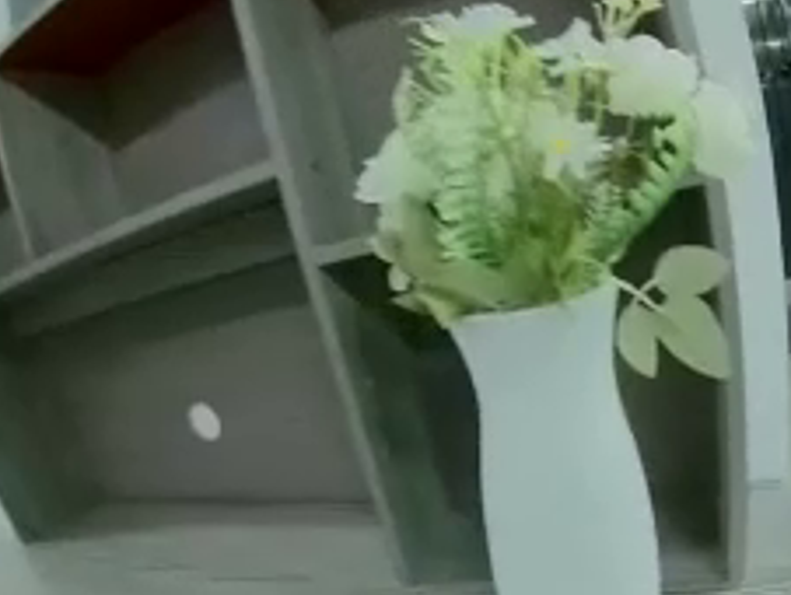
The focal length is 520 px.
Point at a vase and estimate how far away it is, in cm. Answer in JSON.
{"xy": [565, 484], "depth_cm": 22.9}
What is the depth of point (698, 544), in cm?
37.6
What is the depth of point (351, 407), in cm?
36.8
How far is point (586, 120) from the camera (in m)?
0.163
